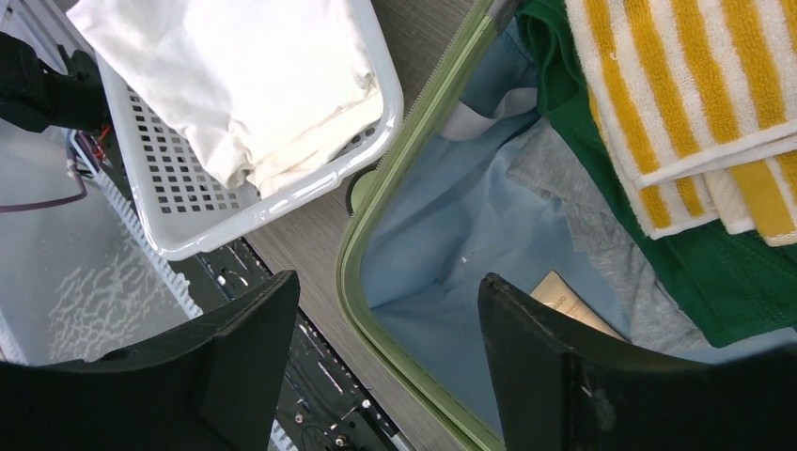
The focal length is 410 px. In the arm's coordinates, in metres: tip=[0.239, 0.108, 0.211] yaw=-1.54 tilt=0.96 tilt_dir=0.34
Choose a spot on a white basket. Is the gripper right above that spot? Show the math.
White basket: at (197, 215)
Going straight down, the gripper lands at: (485, 257)
Error right in the image ~ -0.265 m
Error up in the image ~ 0.036 m
Image right, in the arm's axes = (cos(yaw), sin(yaw)) = (cos(-1.54), sin(-1.54)) = (0.031, -1.000)
Image up, in the arm's axes = (-sin(yaw), cos(yaw)) = (1.000, 0.031)
Move = error right * image right + error up * image up = -0.265 * (0.031, -1.000) + 0.036 * (1.000, 0.031) = (0.028, 0.266) m
New position = tip + move = (0.239, 0.108) + (0.028, 0.266) = (0.267, 0.374) m
Length of the move = sqrt(0.028**2 + 0.266**2) = 0.267 m
Lined up (within 0.02 m)? 0.267 >= 0.02, so no
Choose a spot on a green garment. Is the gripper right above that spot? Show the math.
Green garment: at (726, 276)
Going straight down, the gripper lands at: (485, 257)
Error right in the image ~ 0.140 m
Error up in the image ~ -0.005 m
Image right, in the arm's axes = (cos(yaw), sin(yaw)) = (cos(-1.54), sin(-1.54)) = (0.031, -1.000)
Image up, in the arm's axes = (-sin(yaw), cos(yaw)) = (1.000, 0.031)
Move = error right * image right + error up * image up = 0.140 * (0.031, -1.000) + (-0.005) * (1.000, 0.031) = (-0.001, -0.140) m
New position = tip + move = (0.239, 0.108) + (-0.001, -0.140) = (0.238, -0.032) m
Length of the move = sqrt((-0.001)**2 + (-0.140)**2) = 0.140 m
Lined up (within 0.02 m)? 0.140 >= 0.02, so no
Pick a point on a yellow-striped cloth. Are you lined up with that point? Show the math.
Yellow-striped cloth: at (690, 60)
Going straight down, the gripper lands at: (485, 257)
Error right in the image ~ 0.111 m
Error up in the image ~ 0.092 m
Image right, in the arm's axes = (cos(yaw), sin(yaw)) = (cos(-1.54), sin(-1.54)) = (0.031, -1.000)
Image up, in the arm's axes = (-sin(yaw), cos(yaw)) = (1.000, 0.031)
Move = error right * image right + error up * image up = 0.111 * (0.031, -1.000) + 0.092 * (1.000, 0.031) = (0.095, -0.108) m
New position = tip + move = (0.239, 0.108) + (0.095, -0.108) = (0.334, 0.000) m
Length of the move = sqrt(0.095**2 + (-0.108)**2) = 0.144 m
Lined up (within 0.02 m)? 0.144 >= 0.02, so no
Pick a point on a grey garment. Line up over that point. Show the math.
Grey garment: at (546, 168)
Going straight down, the gripper lands at: (485, 257)
Error right in the image ~ 0.049 m
Error up in the image ~ 0.061 m
Image right, in the arm's axes = (cos(yaw), sin(yaw)) = (cos(-1.54), sin(-1.54)) = (0.031, -1.000)
Image up, in the arm's axes = (-sin(yaw), cos(yaw)) = (1.000, 0.031)
Move = error right * image right + error up * image up = 0.049 * (0.031, -1.000) + 0.061 * (1.000, 0.031) = (0.063, -0.047) m
New position = tip + move = (0.239, 0.108) + (0.063, -0.047) = (0.302, 0.061) m
Length of the move = sqrt(0.063**2 + (-0.047)**2) = 0.079 m
Already lined up (within 0.02 m)? 0.079 >= 0.02, so no
